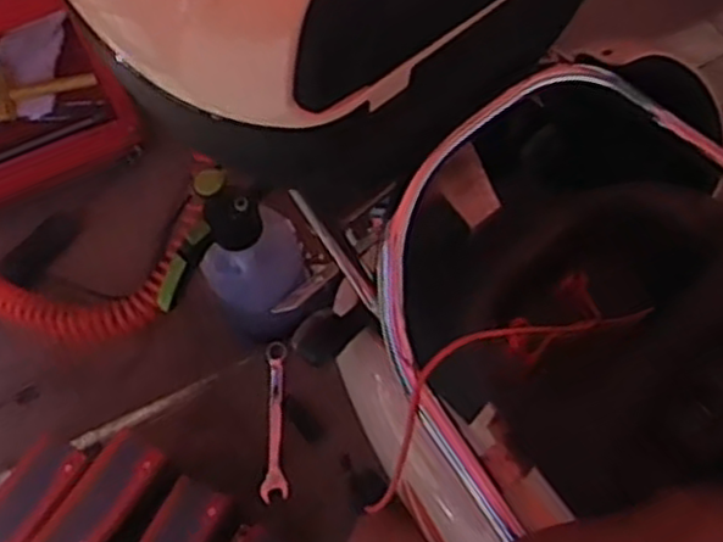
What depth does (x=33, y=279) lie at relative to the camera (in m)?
1.43

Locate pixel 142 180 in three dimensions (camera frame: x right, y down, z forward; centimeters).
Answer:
(-32.5, -13.4, 131.6)

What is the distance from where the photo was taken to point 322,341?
28.00 inches

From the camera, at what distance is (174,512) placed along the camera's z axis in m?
1.05

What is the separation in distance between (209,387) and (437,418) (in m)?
0.69

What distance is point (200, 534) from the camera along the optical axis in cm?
104.4

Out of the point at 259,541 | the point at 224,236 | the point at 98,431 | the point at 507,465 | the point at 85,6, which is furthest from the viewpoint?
the point at 98,431

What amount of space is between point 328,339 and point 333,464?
463 millimetres

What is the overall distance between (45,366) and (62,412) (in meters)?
0.07

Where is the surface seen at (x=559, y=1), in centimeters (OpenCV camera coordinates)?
(13.7, -18.7, 61.1)

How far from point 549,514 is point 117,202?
3.218 feet

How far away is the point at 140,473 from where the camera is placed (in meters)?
1.10

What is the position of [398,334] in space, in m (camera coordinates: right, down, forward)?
(0.024, 0.041, 0.573)

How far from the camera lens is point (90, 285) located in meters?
1.42

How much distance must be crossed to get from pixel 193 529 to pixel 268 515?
0.17 meters

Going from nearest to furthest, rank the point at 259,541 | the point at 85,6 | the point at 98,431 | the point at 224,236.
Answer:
the point at 85,6
the point at 259,541
the point at 224,236
the point at 98,431

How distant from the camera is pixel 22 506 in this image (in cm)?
107.2

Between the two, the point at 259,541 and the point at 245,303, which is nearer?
the point at 259,541

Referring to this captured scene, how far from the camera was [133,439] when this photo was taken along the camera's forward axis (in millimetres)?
1112

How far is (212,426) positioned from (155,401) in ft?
0.47

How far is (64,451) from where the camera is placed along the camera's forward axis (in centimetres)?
111.2

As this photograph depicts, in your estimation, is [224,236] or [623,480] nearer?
[623,480]

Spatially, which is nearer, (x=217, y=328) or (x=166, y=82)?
(x=166, y=82)
